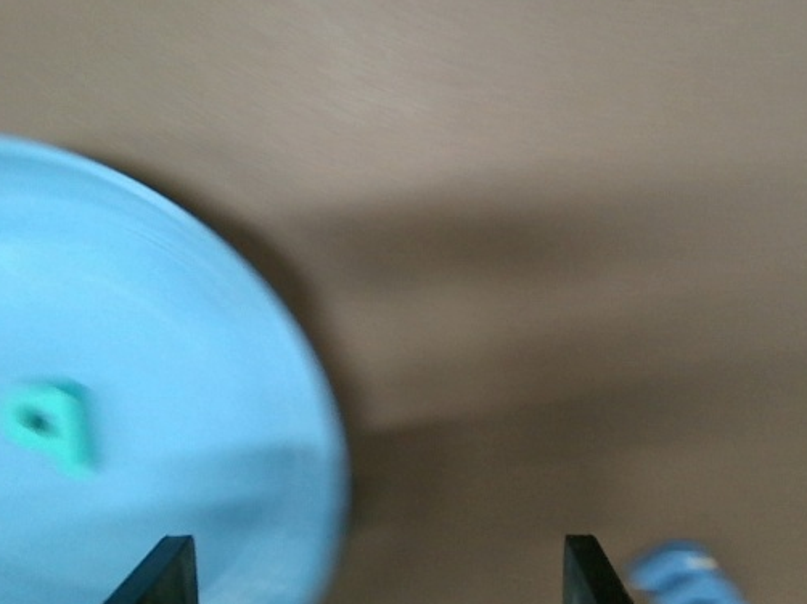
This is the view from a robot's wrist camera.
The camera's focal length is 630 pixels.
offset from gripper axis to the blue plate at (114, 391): 3 in to the left / 1 in up.
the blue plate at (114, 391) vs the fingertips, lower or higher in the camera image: Higher.
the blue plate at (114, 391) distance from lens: 8 in.
